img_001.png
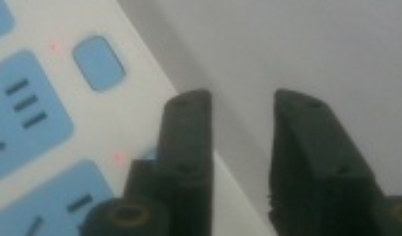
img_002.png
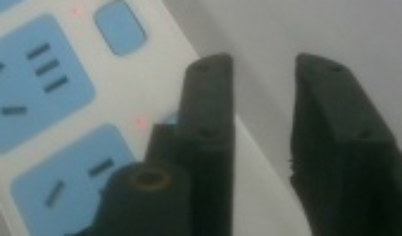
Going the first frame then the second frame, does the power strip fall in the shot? no
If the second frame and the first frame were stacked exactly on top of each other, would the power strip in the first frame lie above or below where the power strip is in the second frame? below
